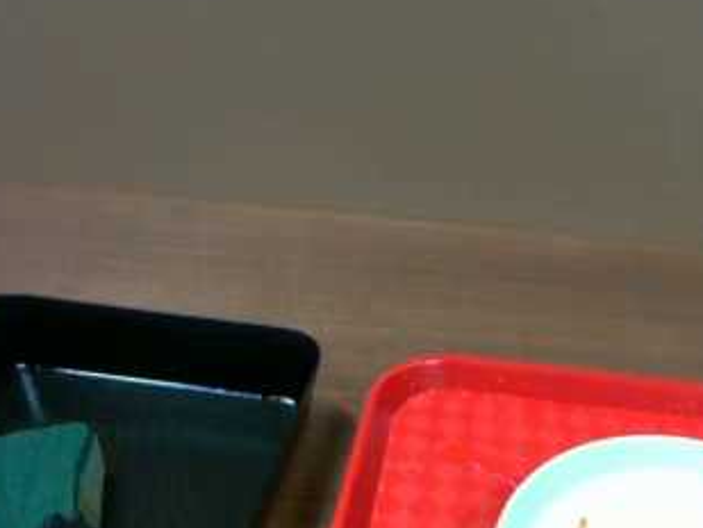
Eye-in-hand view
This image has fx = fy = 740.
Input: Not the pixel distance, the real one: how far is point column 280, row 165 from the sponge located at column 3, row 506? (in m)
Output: 0.367 metres
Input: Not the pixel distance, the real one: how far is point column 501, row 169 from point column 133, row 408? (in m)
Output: 0.339 metres
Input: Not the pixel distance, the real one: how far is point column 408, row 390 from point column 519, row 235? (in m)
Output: 0.244 metres
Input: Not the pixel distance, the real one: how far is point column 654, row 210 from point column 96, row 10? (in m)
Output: 0.450 metres
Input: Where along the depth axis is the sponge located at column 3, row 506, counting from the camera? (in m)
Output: 0.293 metres
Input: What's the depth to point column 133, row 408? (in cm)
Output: 38.7 centimetres
